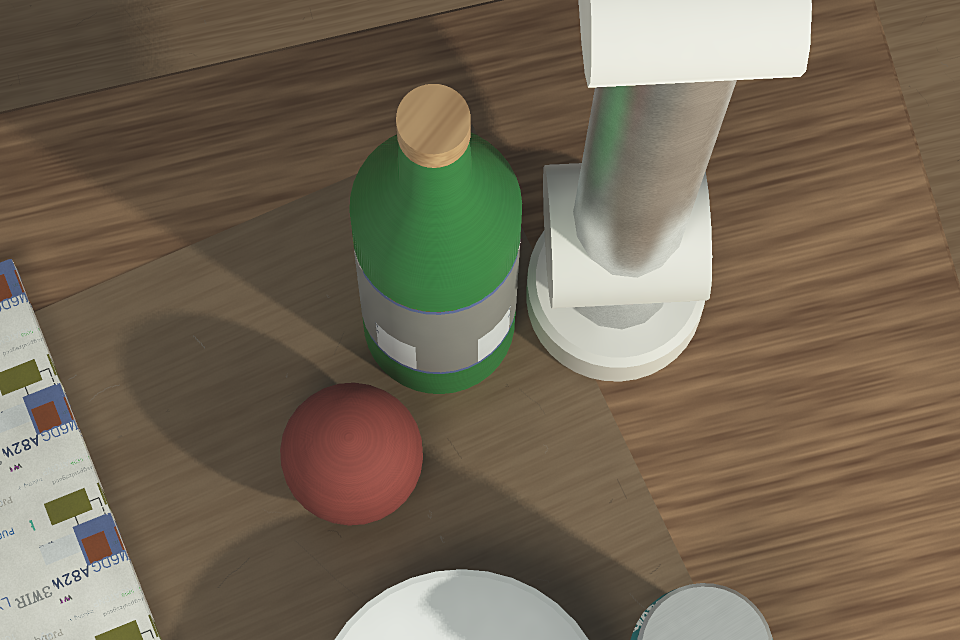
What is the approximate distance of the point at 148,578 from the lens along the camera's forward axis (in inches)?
56.10

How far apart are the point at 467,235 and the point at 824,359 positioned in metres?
0.279

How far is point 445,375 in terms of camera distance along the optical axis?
1.416 metres

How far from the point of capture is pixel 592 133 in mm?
1167

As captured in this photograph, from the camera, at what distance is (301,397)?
4.757 feet

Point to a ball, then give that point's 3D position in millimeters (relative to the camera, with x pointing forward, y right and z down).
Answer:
(351, 454), at (1372, -60, 63)

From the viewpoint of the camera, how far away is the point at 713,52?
97.1 cm

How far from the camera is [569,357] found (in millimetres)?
1431

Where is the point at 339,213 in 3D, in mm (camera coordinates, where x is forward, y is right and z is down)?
(1476, -71, -54)

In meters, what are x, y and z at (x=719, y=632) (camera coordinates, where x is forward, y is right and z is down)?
(1.309, 0.108, 0.140)

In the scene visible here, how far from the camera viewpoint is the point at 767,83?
149.7 cm

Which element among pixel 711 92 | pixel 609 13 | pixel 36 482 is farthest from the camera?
pixel 36 482

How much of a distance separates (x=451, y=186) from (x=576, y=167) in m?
0.148

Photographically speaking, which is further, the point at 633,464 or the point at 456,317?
the point at 633,464

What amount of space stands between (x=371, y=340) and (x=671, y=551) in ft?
0.590

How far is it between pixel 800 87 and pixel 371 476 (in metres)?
0.314

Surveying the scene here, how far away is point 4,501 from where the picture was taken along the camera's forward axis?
1.410 m

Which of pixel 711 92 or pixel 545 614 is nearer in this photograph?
pixel 711 92
